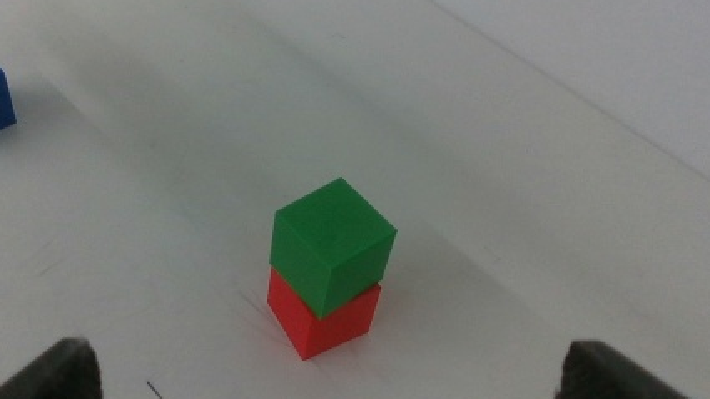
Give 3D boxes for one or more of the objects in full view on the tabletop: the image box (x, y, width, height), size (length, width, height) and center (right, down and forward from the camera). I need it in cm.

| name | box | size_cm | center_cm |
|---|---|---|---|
| red cube | [267, 269, 114, 90] | [6.7, 3.5, 4.4] | [-2.5, 7.6, 46.9] |

